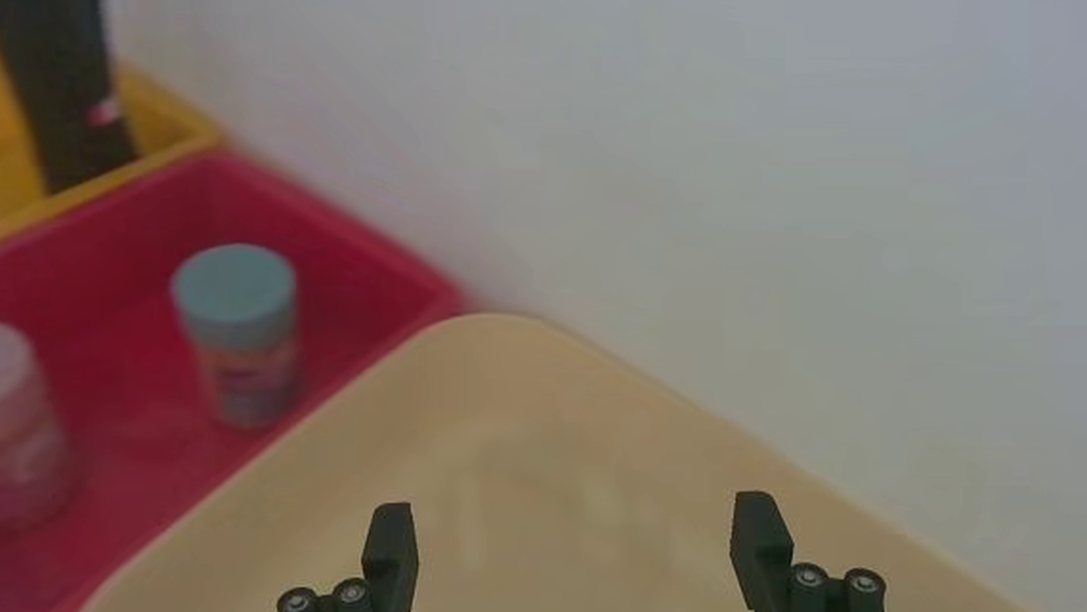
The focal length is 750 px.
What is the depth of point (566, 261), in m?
0.341
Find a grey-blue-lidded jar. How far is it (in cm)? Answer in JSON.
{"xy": [232, 293], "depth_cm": 31.7}
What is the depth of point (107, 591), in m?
0.226
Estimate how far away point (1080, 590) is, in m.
0.279
